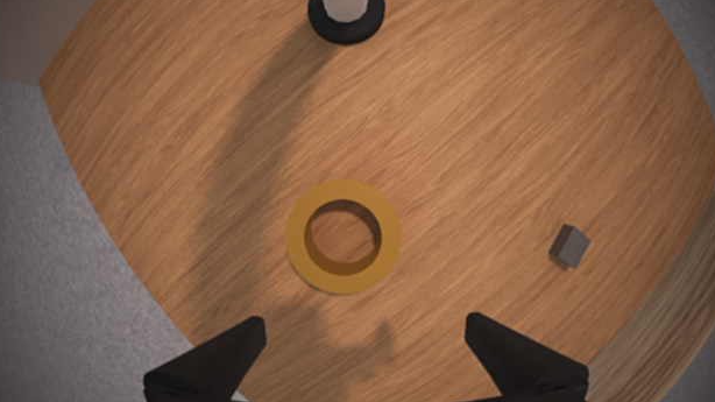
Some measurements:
Of the two, the spot at (49,244) and the spot at (321,82), the one nearest the camera is the spot at (321,82).
The block at (570,246) and the spot at (49,244) are 203.7 cm apart.
Taking depth into account, the spot at (464,221) and the spot at (203,136) are 32.4 cm apart.
Looking through the camera, the block at (570,246) is about 32.8 cm away.
